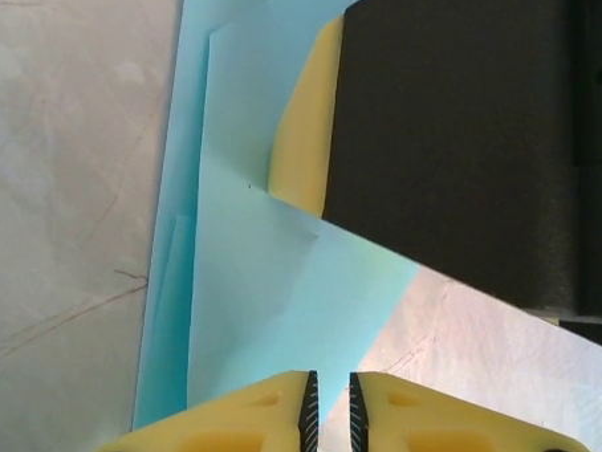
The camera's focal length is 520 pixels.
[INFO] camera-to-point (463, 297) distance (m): 0.182
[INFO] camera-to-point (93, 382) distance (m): 0.096
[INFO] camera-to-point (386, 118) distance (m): 0.077
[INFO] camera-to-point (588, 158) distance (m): 0.060
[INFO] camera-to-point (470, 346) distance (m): 0.184
